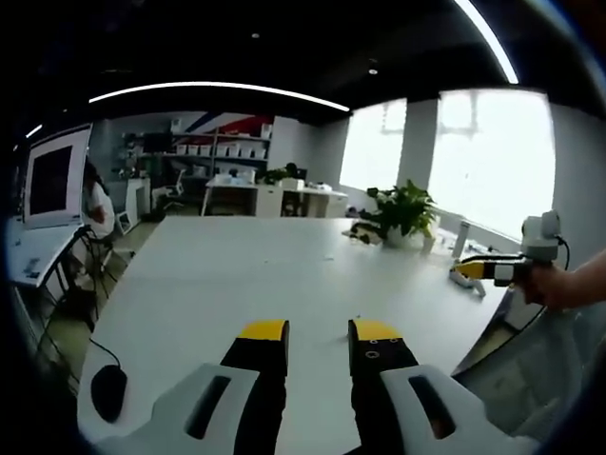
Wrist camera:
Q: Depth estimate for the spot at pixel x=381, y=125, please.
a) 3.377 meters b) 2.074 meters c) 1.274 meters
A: a
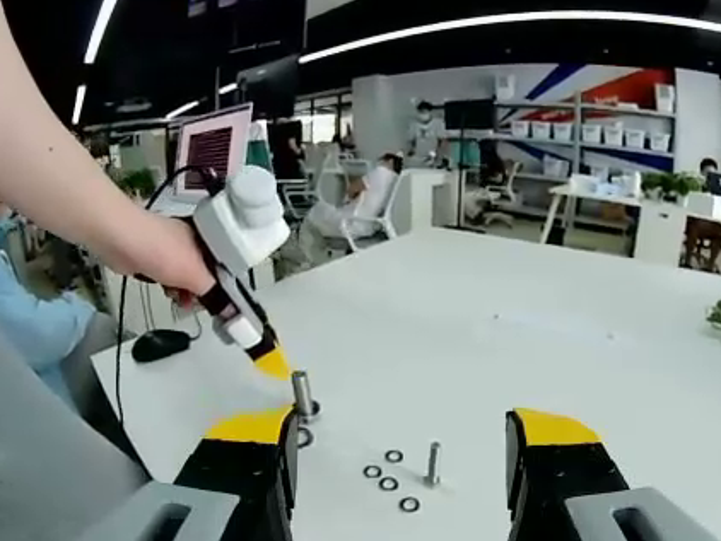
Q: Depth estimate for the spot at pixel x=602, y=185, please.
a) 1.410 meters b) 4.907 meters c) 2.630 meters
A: c
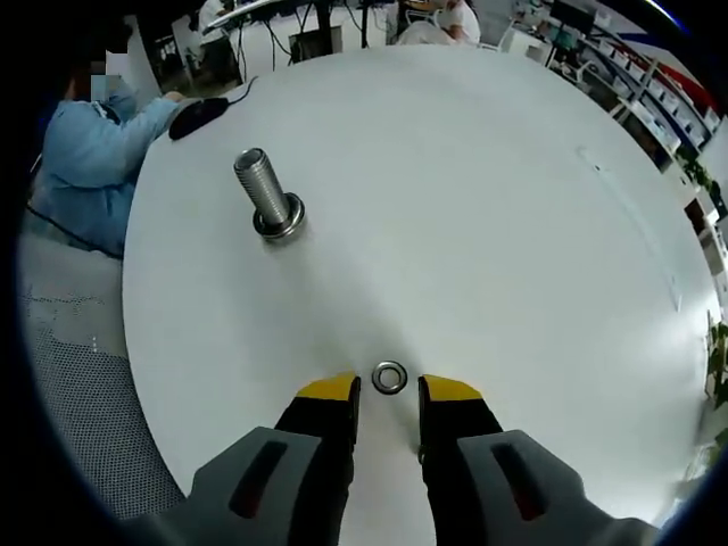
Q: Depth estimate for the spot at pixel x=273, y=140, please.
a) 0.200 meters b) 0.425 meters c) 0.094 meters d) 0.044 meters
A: a
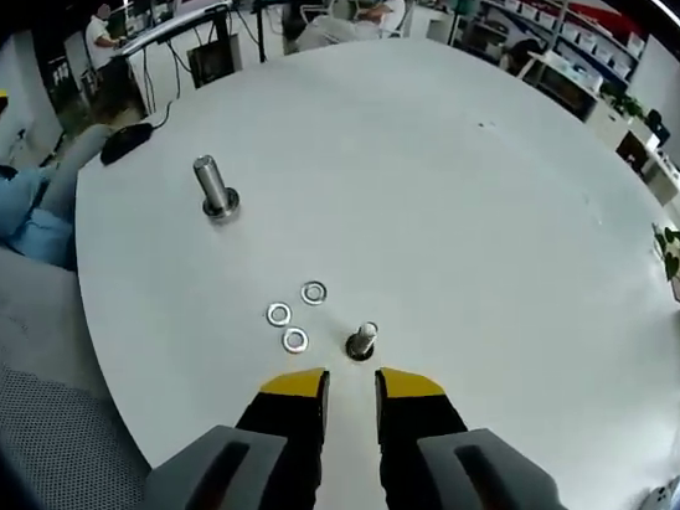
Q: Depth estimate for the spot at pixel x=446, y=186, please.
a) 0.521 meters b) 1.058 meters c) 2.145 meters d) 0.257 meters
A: d
